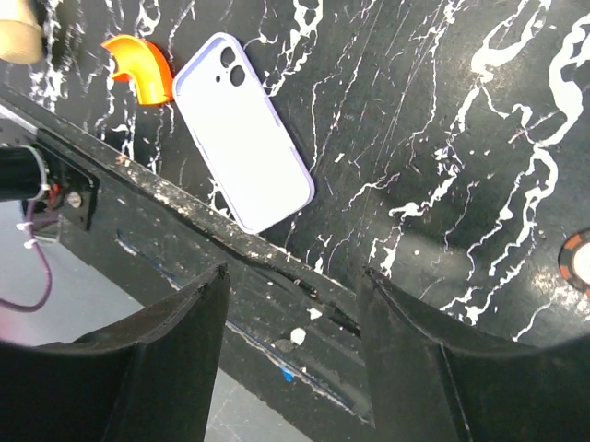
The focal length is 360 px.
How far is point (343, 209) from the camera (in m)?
0.270
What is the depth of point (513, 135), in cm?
21.1
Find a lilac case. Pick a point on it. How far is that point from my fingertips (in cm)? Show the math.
Where the fingertips would meet: pixel (291, 272), depth ≈ 14.9 cm
Lilac case: pixel (242, 140), depth ≈ 29.6 cm
Ahead = object depth - fingertip depth = 29.6 - 14.9 = 14.7 cm
Right of the fingertips ≈ -4.2 cm
Down from the fingertips ≈ -8.9 cm
Distance = sqrt(ahead^2 + right^2 + down^2) = sqrt(14.7^2 + (-4.2)^2 + (-8.9)^2) = 17.7 cm
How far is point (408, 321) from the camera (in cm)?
8.6
